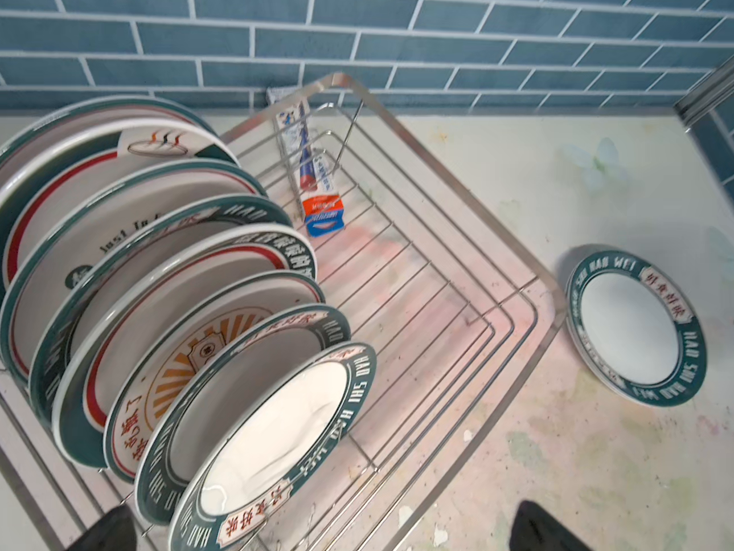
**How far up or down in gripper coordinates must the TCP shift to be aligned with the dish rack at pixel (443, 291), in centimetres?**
10.9 centimeters down.

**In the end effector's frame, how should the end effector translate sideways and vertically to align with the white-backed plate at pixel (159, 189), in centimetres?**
9.0 centimeters left / 4.1 centimeters up.

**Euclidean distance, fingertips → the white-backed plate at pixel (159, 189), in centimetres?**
18.9 centimeters.

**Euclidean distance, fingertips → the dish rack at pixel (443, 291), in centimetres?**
39.2 centimeters.

